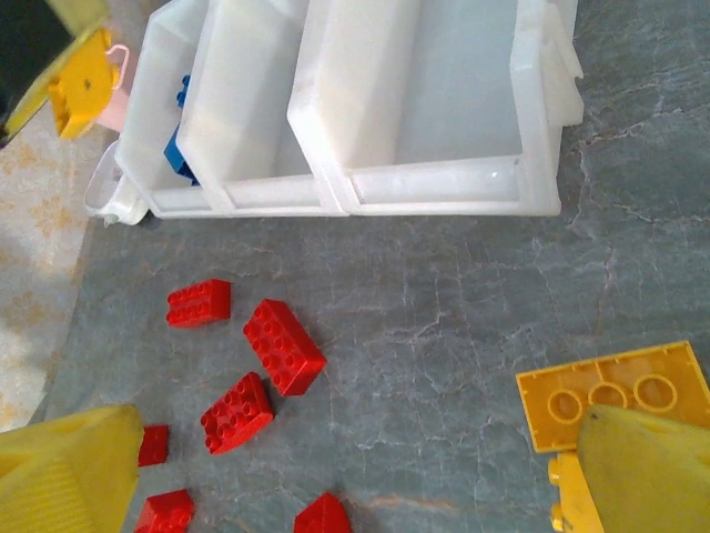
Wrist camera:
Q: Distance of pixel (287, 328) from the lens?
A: The depth at pixel (287, 328) is 11.5 in.
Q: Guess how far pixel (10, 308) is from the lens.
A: The estimated depth of pixel (10, 308) from the camera is 23.2 in.
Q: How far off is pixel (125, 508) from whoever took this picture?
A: Seen from the camera, pixel (125, 508) lies at a depth of 3.5 in.
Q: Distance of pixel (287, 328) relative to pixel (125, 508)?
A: The direct distance between pixel (125, 508) and pixel (287, 328) works out to 8.0 in.
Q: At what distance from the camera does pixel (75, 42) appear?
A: Pixel (75, 42) lies at roughly 6.4 in from the camera.
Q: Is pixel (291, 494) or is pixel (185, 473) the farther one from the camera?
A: Measured from the camera, the farther of pixel (291, 494) and pixel (185, 473) is pixel (185, 473).
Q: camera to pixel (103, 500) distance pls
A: Pixel (103, 500) appears at a camera distance of 3.1 in.
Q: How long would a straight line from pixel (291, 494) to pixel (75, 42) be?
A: As the crow flies, pixel (291, 494) to pixel (75, 42) is 10.7 in.
